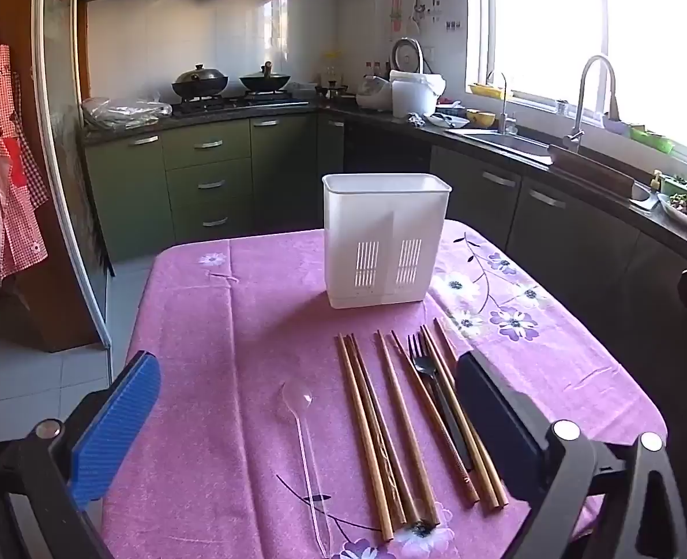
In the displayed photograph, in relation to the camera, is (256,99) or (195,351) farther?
(256,99)

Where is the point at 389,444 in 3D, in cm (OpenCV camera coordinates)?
(4.3, 14.7, 29.3)

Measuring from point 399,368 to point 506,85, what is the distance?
4.692ft

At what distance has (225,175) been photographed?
1752 millimetres

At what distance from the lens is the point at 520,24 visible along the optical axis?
1.264 metres

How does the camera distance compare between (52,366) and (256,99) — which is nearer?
(52,366)

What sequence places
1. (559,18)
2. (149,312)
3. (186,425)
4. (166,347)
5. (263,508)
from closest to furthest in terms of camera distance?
(263,508), (186,425), (166,347), (149,312), (559,18)

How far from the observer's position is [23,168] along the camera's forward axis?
2.466 feet

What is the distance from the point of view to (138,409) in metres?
0.087

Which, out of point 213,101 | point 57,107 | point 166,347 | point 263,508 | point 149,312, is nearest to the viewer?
point 263,508

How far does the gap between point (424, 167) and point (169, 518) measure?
1327 millimetres

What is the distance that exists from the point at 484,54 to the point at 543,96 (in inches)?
16.03

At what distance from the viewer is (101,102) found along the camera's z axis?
1.282m

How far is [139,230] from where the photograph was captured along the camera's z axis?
1.646m

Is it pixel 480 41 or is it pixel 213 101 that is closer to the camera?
pixel 480 41

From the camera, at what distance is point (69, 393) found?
1.005 metres

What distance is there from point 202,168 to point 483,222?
1.368 metres

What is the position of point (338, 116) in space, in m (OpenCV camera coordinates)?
(-0.013, -0.824, 1.677)

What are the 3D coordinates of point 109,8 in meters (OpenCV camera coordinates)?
(-1.335, -1.588, 1.274)

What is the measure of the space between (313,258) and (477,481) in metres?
0.399

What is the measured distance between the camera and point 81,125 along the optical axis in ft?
4.257

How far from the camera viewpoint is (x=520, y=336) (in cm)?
41.6

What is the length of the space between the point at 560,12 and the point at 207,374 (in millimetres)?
1890
